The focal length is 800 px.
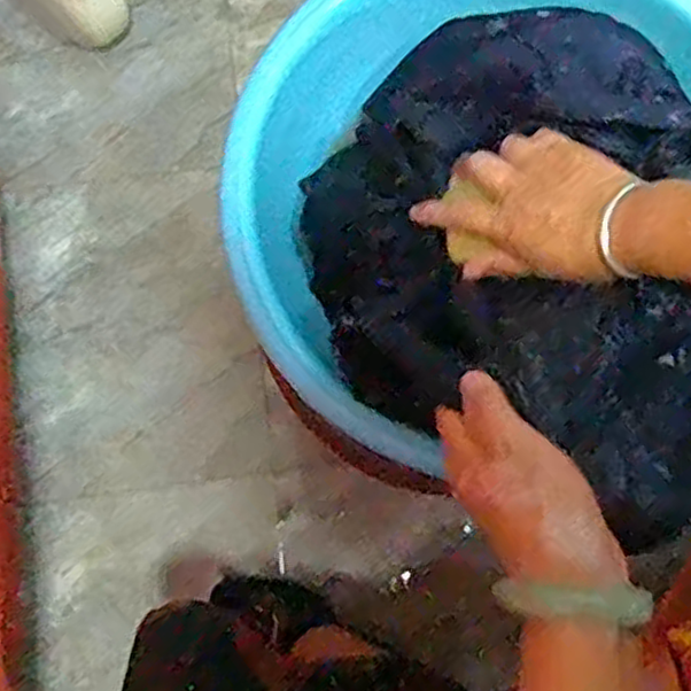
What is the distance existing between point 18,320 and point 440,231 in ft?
1.47

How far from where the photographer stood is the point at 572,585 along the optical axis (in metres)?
0.32

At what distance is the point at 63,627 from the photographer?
0.71m

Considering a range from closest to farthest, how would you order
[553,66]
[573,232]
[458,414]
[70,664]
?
[458,414]
[573,232]
[553,66]
[70,664]

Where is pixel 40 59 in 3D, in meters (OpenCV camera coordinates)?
(-0.313, -0.295, 0.815)

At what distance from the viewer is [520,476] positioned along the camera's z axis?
33.9 cm

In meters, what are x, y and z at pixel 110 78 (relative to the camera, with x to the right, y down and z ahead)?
(-0.239, -0.273, 0.807)

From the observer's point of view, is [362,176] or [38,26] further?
[38,26]

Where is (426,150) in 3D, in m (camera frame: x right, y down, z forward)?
(0.055, -0.133, 0.532)

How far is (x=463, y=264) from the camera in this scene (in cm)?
51.9

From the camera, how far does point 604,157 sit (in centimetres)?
47.2

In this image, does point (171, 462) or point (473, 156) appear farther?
point (171, 462)

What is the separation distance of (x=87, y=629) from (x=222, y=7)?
61.6 cm

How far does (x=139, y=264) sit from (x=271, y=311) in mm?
330

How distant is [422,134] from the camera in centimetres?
53.4

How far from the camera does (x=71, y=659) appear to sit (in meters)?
0.70

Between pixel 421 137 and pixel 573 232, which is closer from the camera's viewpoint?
pixel 573 232

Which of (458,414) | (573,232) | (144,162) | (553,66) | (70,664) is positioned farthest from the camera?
(144,162)

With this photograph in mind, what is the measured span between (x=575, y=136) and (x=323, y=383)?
0.750 ft

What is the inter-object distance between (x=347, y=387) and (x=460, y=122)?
196mm

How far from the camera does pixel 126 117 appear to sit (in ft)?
2.62

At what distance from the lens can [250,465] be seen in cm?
74.0

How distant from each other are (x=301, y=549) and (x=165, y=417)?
0.17 metres
